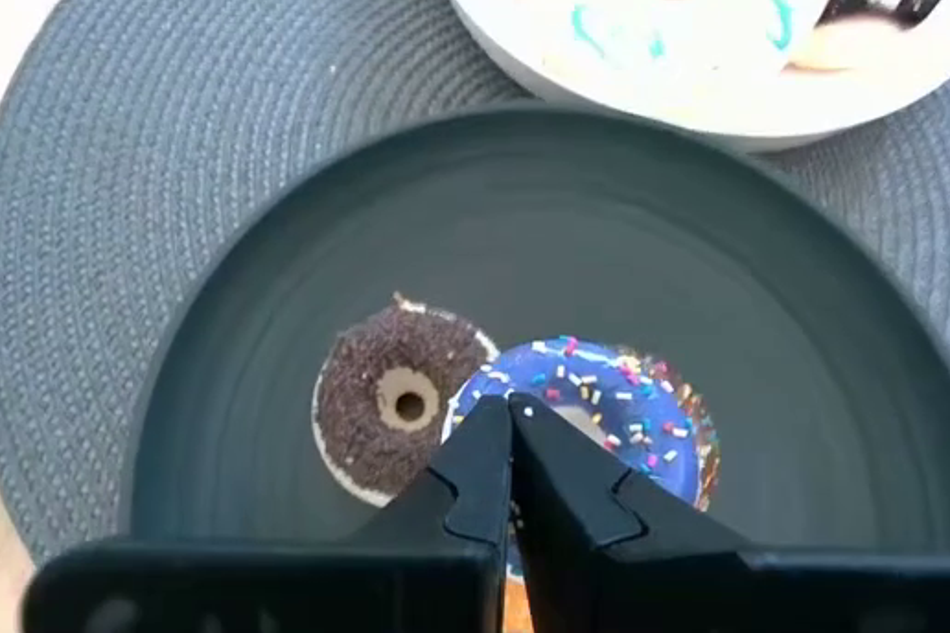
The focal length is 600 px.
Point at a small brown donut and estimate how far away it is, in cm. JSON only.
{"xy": [404, 357], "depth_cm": 14.6}
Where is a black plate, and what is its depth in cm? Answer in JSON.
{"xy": [551, 219], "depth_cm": 17.7}
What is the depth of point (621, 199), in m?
0.17
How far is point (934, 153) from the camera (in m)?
0.20
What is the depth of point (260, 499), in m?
0.15
